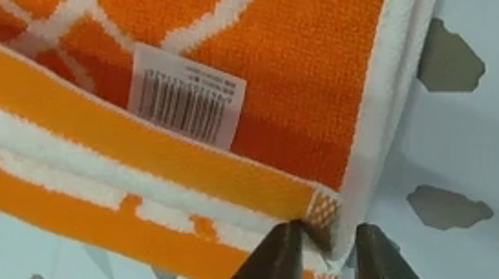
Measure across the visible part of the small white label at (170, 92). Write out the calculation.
True span ≈ 2.9 cm
Edges: (133, 79), (238, 116)
Span in the image = √((238 − 133)² + (116 − 79)²) = 111 px
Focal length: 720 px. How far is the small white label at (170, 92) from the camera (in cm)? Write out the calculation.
Distance from the camera = focal length × true span / span in the image = 720 × 2.9 / 111 = 18.8 cm
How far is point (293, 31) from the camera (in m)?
0.167
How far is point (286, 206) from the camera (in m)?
0.171
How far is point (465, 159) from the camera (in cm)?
17.5
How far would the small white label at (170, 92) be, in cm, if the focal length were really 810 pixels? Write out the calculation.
Distance from the camera = focal length × true span / span in the image = 810 × 2.9 / 111 = 21.2 cm
